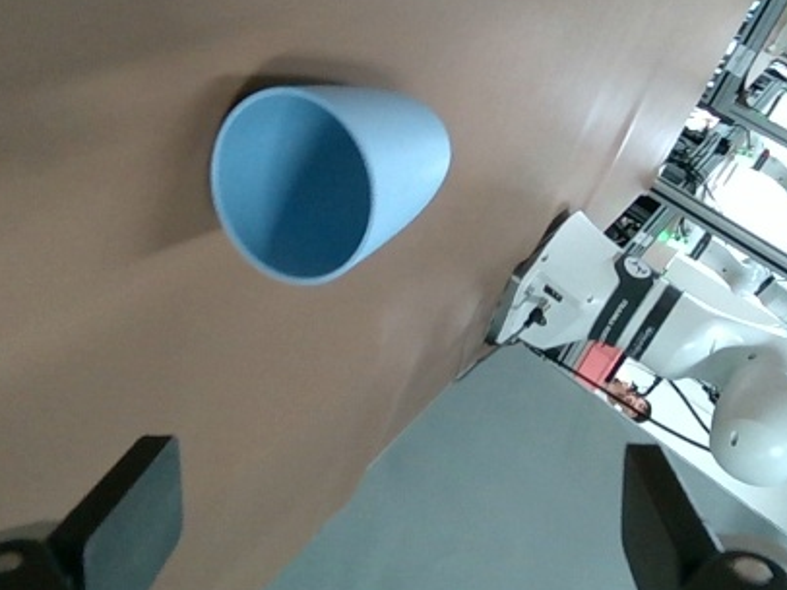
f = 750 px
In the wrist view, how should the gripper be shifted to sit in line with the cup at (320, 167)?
Left: 0.049 m, then up: 0.061 m
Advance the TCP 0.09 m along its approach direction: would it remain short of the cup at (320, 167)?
Yep
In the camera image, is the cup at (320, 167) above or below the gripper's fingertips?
Above
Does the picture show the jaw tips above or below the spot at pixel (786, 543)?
Above
